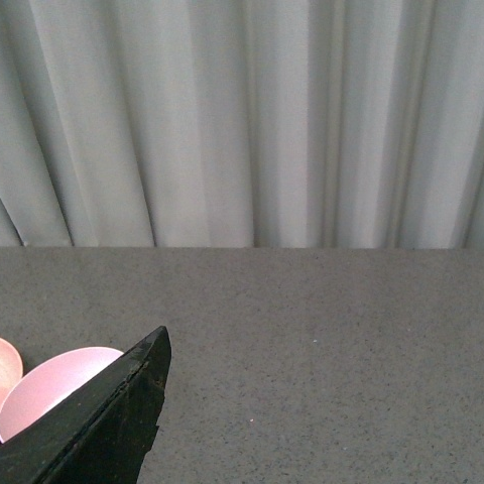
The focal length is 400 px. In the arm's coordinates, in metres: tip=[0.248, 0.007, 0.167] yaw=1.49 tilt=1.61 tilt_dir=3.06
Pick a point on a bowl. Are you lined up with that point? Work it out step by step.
Bowl: pixel (46, 388)
Going straight down, the gripper lands: below the picture
Error right in the picture ~ -0.262 m
Error up in the picture ~ 0.208 m
Picture right, in the arm's axes = (cos(yaw), sin(yaw)) = (cos(1.49), sin(1.49)) = (0.081, 0.997)
Picture up, in the arm's axes = (-sin(yaw), cos(yaw)) = (-0.997, 0.081)
Move = error right * picture right + error up * picture up = -0.262 * (0.081, 0.997) + 0.208 * (-0.997, 0.081) = (-0.229, -0.244) m
Goal = tip + move = (0.248, 0.007) + (-0.229, -0.244) = (0.019, -0.237) m
Distance to move = sqrt((-0.229)**2 + (-0.244)**2) = 0.335 m
Lined up (within 0.02 m)? 0.335 >= 0.02, so no
